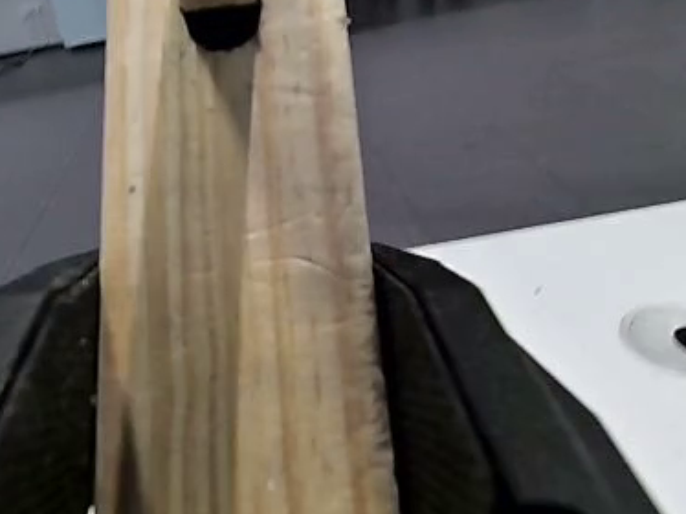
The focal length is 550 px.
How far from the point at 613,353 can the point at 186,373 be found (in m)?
0.346

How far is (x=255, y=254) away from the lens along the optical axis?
83 mm

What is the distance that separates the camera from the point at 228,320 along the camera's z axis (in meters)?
0.081

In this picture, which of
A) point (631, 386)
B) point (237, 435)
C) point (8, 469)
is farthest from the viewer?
point (631, 386)

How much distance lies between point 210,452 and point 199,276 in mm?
25

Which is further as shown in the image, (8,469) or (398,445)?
(398,445)

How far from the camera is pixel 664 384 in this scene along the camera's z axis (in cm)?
34.4

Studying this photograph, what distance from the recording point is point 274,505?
0.248ft

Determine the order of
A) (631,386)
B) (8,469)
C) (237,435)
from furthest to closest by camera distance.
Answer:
(631,386) → (237,435) → (8,469)

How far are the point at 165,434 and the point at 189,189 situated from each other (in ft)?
0.120

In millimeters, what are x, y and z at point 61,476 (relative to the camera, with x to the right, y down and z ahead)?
(-35, 27, 66)

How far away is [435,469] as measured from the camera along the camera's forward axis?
0.217 feet

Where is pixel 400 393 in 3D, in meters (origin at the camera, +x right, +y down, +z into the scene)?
(0.008, 0.018, 0.076)

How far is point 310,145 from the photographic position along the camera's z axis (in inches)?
3.40

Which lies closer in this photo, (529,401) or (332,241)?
(529,401)

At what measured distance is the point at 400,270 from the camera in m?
0.082

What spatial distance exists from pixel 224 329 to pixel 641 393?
326 mm

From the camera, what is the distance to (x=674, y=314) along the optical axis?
39.1cm

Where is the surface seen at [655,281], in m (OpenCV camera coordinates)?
(0.218, 0.017, 0.420)

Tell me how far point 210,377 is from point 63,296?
23 mm

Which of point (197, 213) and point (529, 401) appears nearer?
point (529, 401)

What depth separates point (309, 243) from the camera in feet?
0.273
